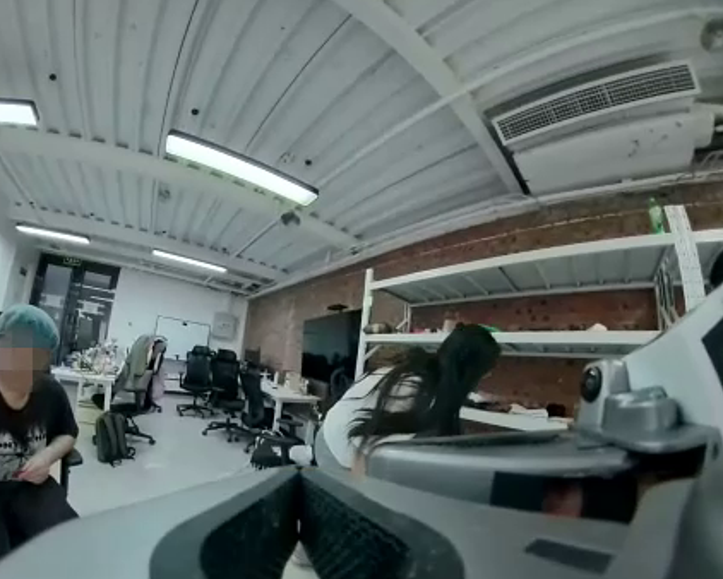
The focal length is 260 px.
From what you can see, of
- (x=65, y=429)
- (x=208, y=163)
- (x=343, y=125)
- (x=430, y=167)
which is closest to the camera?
(x=65, y=429)

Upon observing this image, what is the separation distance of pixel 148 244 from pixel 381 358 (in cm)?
382.8

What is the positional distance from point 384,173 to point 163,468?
3.310m

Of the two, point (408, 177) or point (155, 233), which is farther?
point (155, 233)

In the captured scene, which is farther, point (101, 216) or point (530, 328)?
point (101, 216)

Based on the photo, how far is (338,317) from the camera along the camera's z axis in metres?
2.524

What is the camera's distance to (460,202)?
2627 millimetres

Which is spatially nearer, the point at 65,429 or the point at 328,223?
the point at 65,429

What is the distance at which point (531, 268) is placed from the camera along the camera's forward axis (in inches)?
56.84

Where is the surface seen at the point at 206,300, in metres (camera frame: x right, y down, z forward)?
(-2.962, 0.117, 4.451)

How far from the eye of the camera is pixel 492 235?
2.188m

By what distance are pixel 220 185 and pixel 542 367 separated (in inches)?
121.21

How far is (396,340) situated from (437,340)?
0.315 metres

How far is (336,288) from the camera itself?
3.490 meters

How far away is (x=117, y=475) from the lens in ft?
3.580

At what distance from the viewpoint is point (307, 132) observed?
6.229 feet

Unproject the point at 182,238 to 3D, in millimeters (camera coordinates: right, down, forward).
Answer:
(-2776, -939, 3568)

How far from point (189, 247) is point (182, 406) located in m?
2.736

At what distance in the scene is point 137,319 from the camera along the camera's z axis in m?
3.469

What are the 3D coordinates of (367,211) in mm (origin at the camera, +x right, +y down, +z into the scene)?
(79, -859, 2929)

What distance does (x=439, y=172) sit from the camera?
226.7 centimetres

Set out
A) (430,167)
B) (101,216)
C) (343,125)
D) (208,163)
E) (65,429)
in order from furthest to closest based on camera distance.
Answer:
(101,216) > (430,167) > (343,125) > (208,163) > (65,429)

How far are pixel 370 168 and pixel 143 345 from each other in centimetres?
284.1
